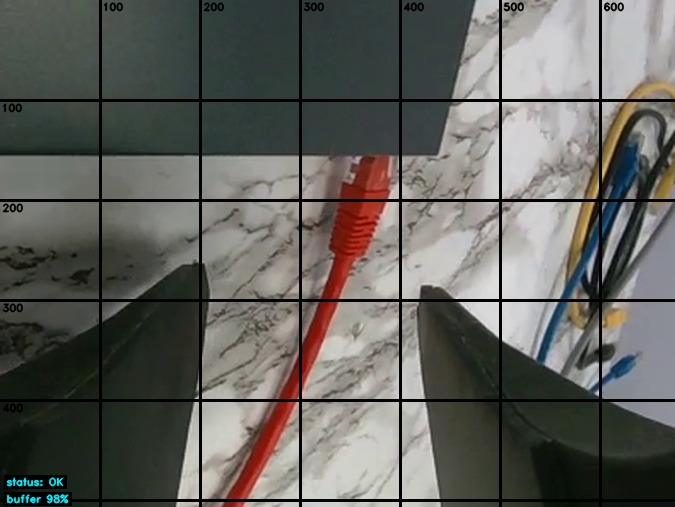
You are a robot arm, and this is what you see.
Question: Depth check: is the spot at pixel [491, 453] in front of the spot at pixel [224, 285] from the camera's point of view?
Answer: Yep

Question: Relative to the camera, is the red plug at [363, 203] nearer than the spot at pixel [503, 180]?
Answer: Yep

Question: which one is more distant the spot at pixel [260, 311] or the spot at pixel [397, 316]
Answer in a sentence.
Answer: I think the spot at pixel [397, 316].

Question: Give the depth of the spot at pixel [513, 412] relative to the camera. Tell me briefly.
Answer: About 7.8cm.

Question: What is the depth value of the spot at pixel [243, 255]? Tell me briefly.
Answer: Close to 17.7cm.

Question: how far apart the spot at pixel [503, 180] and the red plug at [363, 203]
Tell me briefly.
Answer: Approximately 13.5cm.

